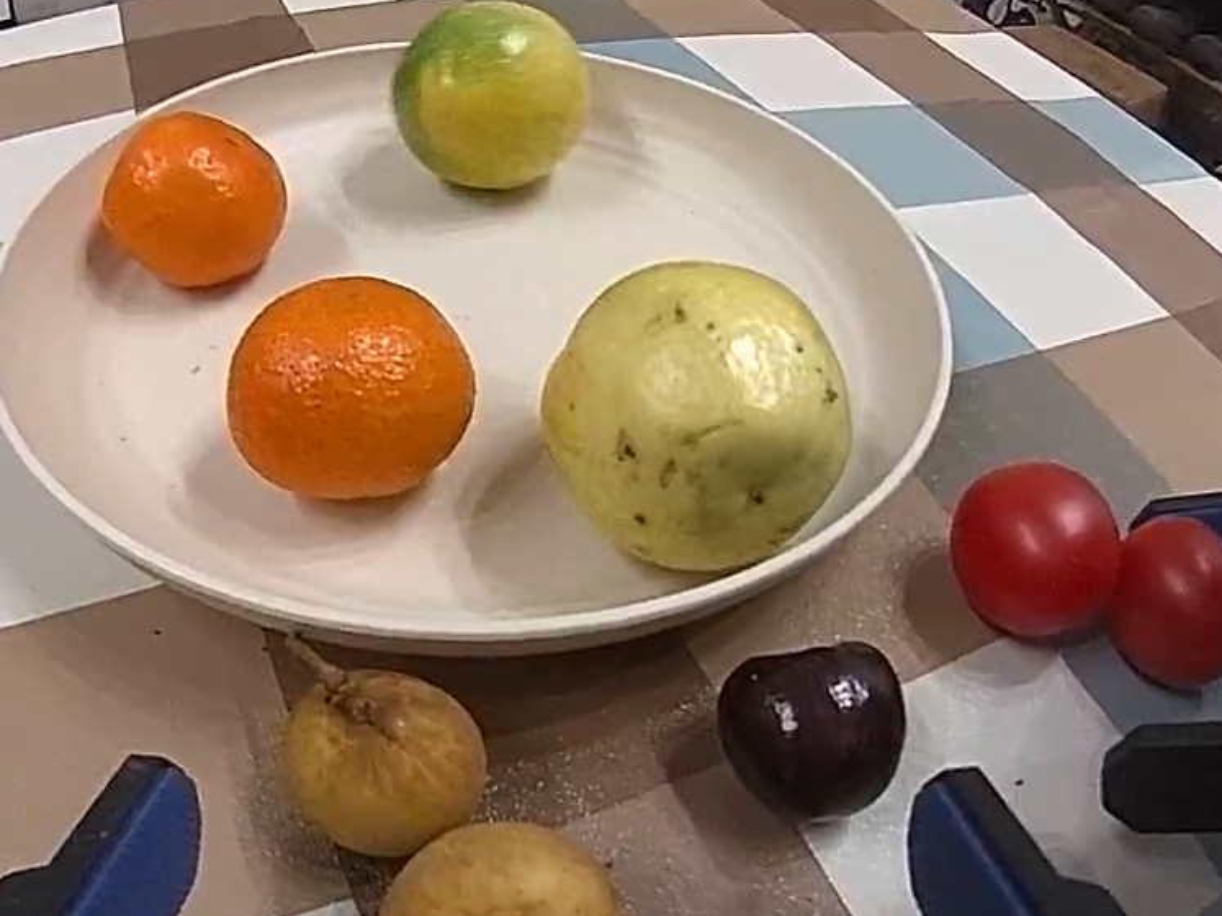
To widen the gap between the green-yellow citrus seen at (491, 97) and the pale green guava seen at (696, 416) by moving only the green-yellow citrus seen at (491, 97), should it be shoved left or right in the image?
Left
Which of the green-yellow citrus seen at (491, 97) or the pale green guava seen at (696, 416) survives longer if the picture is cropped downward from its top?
The pale green guava
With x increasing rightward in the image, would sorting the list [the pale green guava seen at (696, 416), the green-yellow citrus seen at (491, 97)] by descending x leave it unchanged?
Yes
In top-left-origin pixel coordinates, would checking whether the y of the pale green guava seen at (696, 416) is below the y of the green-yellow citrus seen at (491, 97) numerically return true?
No
